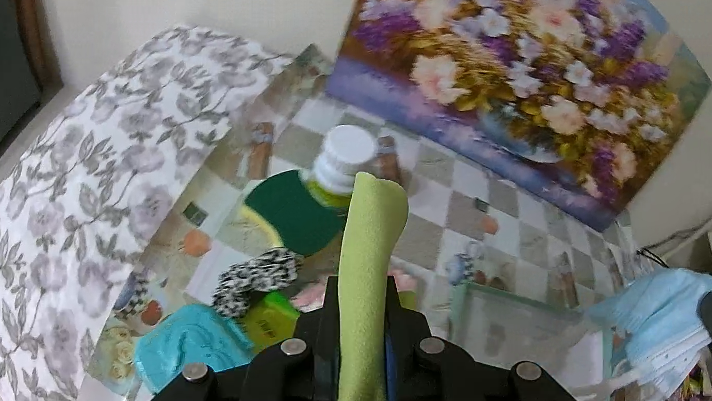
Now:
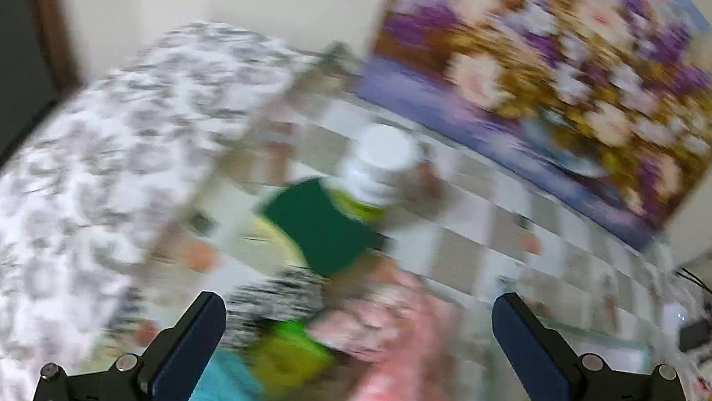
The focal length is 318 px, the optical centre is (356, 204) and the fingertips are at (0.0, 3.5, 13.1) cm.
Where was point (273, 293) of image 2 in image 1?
[257, 269]
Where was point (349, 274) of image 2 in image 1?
[325, 253]
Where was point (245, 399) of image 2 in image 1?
[240, 352]
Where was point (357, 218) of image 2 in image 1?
[331, 206]
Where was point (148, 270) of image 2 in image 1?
[149, 257]
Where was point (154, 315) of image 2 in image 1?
[158, 296]
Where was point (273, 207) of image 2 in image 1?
[257, 198]
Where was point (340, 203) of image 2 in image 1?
[316, 193]
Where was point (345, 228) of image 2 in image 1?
[321, 214]
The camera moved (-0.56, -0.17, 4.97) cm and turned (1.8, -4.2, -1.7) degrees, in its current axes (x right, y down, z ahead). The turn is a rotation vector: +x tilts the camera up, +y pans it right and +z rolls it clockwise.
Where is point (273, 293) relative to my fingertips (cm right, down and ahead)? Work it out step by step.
Match in image 1: (257, 269)
Lens distortion: too large to triangulate
Depth ≈ 21.8 cm
Right of the camera ≈ -6.0 cm
Down from the camera ≈ 6.5 cm
Offset = (right, down, depth) - fingertips = (-6.0, 6.5, 21.8) - (0.0, 3.5, 13.1) = (-6.0, 3.0, 8.7) cm
Would closing now pinch that exact spot? no
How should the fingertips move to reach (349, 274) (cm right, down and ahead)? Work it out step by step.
Match in image 1: (325, 253)
Lens distortion: small
Corrected for the turn = (325, 253) rotated by (-1.8, 4.2, 1.7) degrees = (347, 262)
Parallax in y = 262 - 274 = -12 px
Pixels from centre = 262 - 204 = 58 px
Depth = (focal length · move down - pixels from centre · move ahead) / parallax = (318 · (-0.17) - 58 · 4.97) / (-12) = (-54.06 - 288.26) / (-12) = -342.32 / (-12) = 28.5 cm
Right of the camera = (x - centre x) · depth / focal length = (349 - 356) · 28.5 / 318 = -0.6 cm
Down from the camera = (y - centre y) · depth / focal length = (274 - 204) · 28.5 / 318 = 6.3 cm
Offset = (right, down, depth) - fingertips = (-0.6, 6.3, 28.5) - (0.0, 3.5, 13.1) = (-0.6, 2.8, 15.4) cm
Would closing now pinch that exact spot? no
